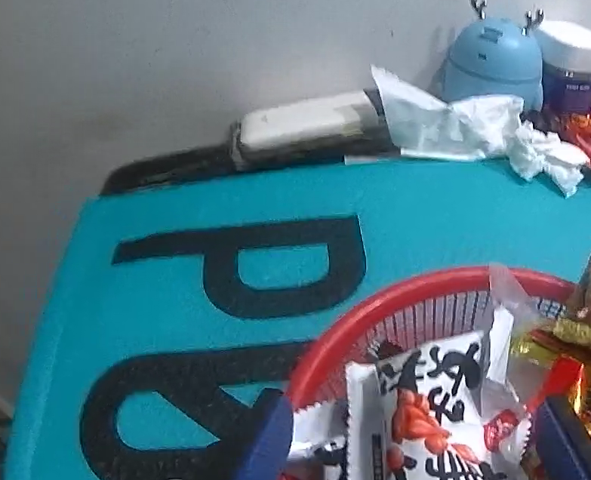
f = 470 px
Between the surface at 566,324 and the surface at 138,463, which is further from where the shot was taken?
the surface at 138,463
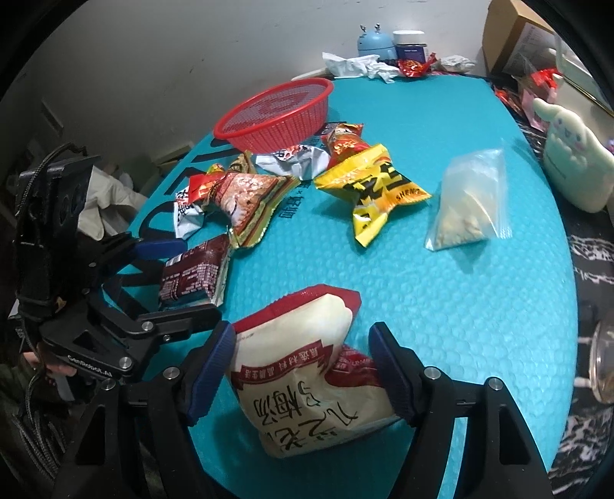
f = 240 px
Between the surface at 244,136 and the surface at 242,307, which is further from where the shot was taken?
the surface at 244,136
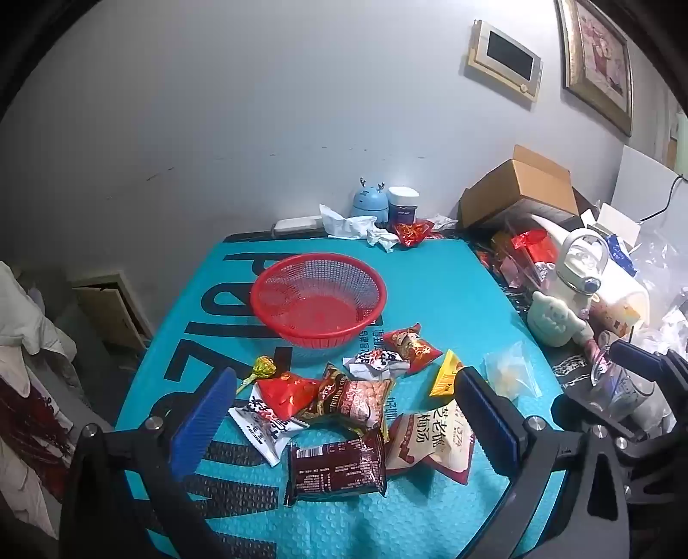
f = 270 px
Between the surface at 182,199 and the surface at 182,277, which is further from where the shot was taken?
the surface at 182,277
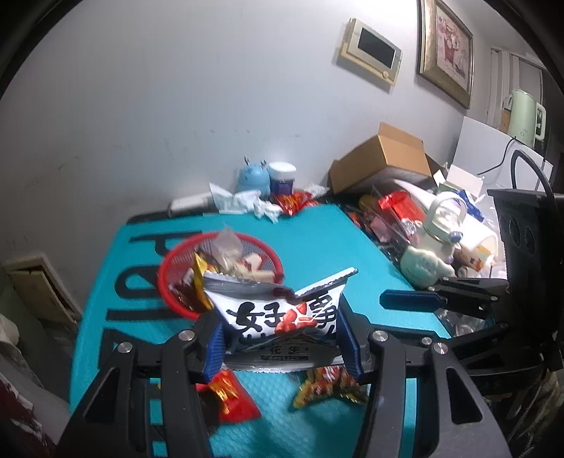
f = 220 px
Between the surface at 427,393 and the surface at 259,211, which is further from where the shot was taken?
the surface at 259,211
